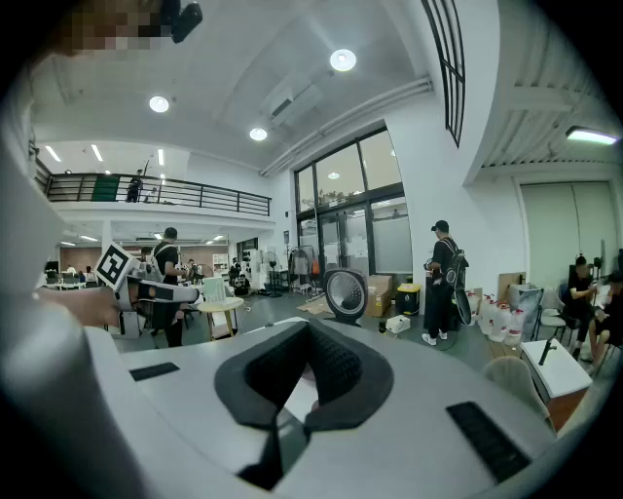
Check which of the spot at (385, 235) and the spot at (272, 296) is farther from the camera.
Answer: the spot at (272, 296)
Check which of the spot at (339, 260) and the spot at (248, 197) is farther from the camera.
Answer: the spot at (248, 197)
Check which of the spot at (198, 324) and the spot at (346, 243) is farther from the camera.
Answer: the spot at (346, 243)
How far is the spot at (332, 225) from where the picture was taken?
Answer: 13.7 ft
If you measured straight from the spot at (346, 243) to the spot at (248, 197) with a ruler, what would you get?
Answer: 11.5 ft
